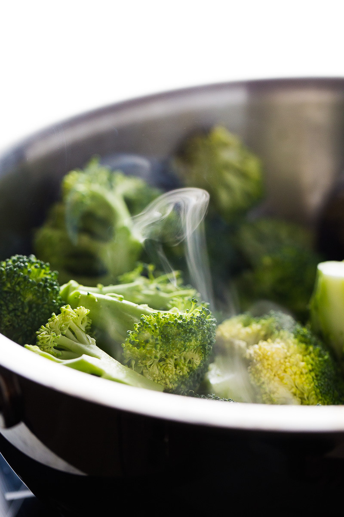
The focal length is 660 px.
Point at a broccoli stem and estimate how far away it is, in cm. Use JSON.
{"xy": [101, 369], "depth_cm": 28.6}
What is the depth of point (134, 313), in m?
0.32
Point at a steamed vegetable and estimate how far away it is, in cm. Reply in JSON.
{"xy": [153, 335], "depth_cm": 30.1}
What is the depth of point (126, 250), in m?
0.40
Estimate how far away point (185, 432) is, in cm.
24.5
